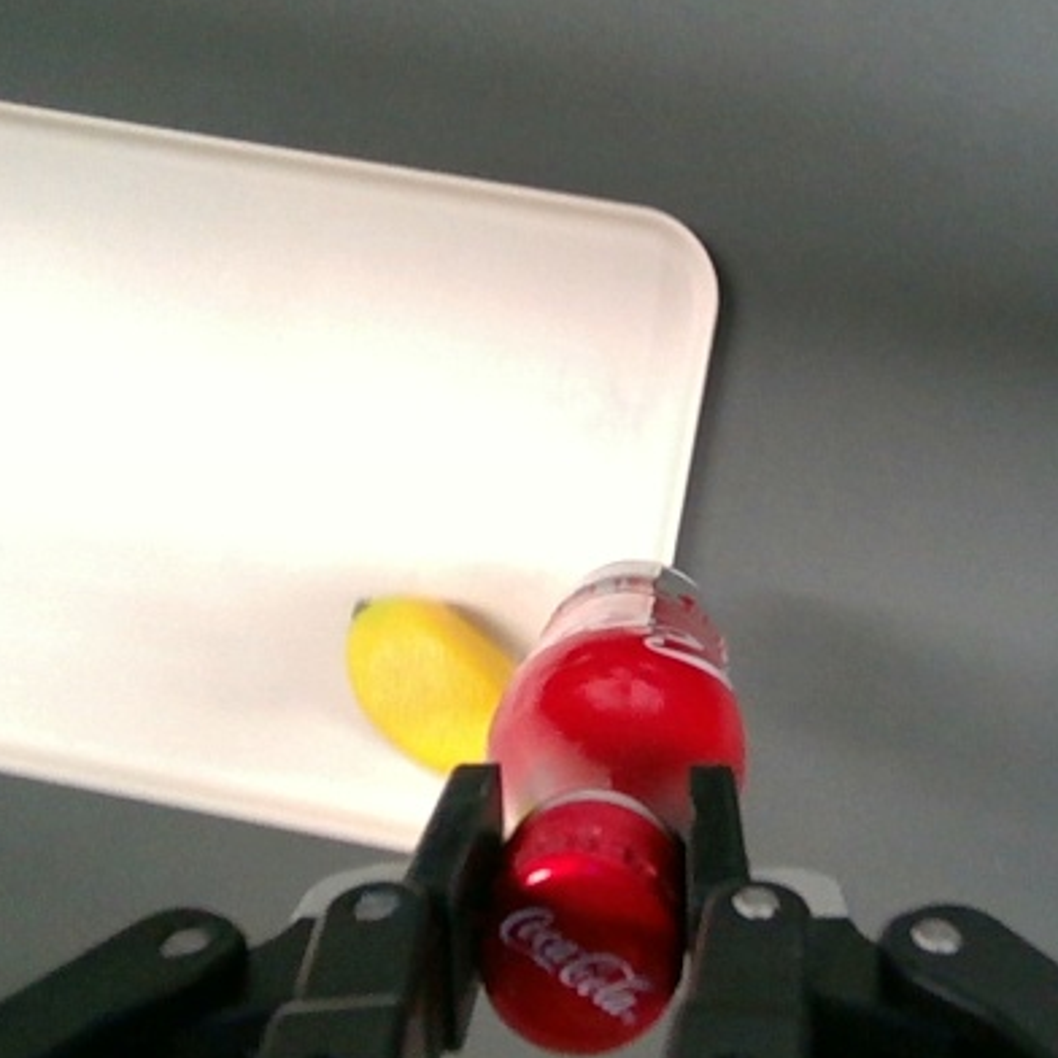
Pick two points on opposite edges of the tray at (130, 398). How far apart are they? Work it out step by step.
Real span ≈ 26.4 cm
Edge pixels: (158, 800), (266, 148)
Span in pixels = √((266 - 158)² + (800 - 148)²) = 661 px
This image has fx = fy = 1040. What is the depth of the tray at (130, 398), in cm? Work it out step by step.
Distance from the camera = focal length · real span / span in pixels = 1040 · 26.4 / 661 = 41.5 cm
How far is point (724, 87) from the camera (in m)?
0.400
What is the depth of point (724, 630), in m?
0.409
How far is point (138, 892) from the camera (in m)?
0.418
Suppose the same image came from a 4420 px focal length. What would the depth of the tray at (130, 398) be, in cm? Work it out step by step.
Distance from the camera = focal length · real span / span in pixels = 4420 · 26.4 / 661 = 176.5 cm
